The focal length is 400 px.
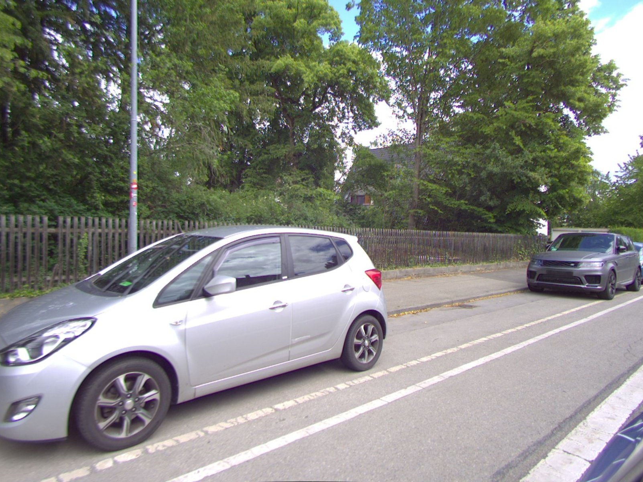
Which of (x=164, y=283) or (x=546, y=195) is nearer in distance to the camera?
(x=164, y=283)

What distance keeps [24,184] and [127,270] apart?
5.14 metres

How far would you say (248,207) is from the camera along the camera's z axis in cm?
967

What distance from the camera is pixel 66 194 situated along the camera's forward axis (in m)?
7.42

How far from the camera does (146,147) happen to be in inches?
352

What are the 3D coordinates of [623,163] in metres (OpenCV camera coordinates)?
(34.95, -8.64, 47.26)

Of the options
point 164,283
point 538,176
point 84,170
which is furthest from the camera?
point 538,176

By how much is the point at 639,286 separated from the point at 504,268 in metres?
4.51

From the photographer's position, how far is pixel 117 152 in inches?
309

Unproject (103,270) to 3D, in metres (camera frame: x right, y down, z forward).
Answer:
(-2.25, 0.30, 4.06)

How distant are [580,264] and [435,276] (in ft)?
12.5

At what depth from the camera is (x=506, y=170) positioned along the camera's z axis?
18951 mm

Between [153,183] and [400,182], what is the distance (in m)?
17.1

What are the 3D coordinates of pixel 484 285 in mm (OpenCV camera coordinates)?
(4610, 1221, 11507)

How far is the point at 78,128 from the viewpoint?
6.66 metres

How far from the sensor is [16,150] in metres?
7.28

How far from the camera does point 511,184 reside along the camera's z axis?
21.2 metres

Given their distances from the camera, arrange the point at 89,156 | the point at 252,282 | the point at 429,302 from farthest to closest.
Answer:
the point at 429,302 > the point at 89,156 > the point at 252,282

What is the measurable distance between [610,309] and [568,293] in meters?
2.49

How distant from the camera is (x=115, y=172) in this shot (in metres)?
7.24

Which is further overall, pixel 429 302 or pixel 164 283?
pixel 429 302

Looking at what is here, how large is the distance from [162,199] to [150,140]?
1.46 metres

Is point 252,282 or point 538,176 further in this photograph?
point 538,176
